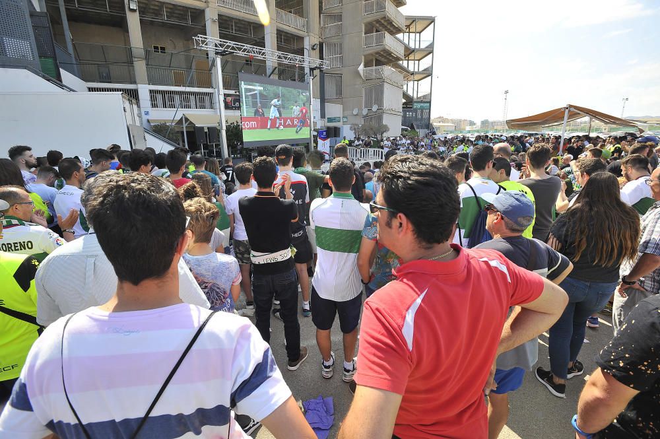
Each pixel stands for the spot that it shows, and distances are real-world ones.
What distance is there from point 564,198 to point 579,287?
191 centimetres

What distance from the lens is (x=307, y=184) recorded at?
15.0 feet

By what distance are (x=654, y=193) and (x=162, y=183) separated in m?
4.00

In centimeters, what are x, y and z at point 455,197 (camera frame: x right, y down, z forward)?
(50, -9, 122)

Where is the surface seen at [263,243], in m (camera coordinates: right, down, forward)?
(-0.60, 0.22, 2.82)

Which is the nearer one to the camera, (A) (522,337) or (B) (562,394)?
(A) (522,337)

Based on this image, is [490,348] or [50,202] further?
[50,202]

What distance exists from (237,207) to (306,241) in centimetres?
99

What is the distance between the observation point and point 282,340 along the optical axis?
3438mm

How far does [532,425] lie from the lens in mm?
2402

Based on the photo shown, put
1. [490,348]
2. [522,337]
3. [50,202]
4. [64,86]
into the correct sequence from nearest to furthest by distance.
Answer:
[490,348]
[522,337]
[50,202]
[64,86]

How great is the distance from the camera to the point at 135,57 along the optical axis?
15.1m

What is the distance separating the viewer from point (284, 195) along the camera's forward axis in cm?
399

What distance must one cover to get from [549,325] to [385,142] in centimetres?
1909

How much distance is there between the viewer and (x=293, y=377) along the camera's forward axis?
2.91 meters

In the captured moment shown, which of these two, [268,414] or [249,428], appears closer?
[268,414]

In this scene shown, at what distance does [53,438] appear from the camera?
3.15 ft

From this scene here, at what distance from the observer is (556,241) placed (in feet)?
8.41

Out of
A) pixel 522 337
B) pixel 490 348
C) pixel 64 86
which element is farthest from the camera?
pixel 64 86

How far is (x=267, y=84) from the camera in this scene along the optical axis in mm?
12664

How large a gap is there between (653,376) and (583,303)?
1902 mm

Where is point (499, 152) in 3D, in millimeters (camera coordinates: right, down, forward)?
(2764, -1084, 5023)

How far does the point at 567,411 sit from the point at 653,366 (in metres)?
2.06
